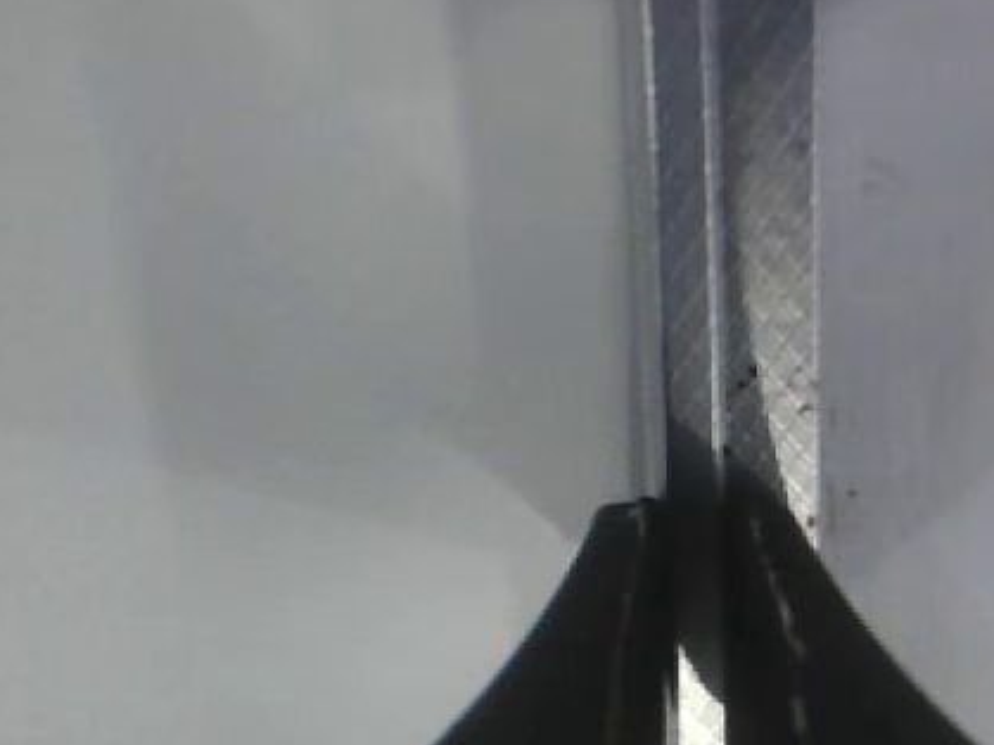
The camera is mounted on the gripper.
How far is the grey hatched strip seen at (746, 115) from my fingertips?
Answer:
Around 0.050 meters, I'd say.
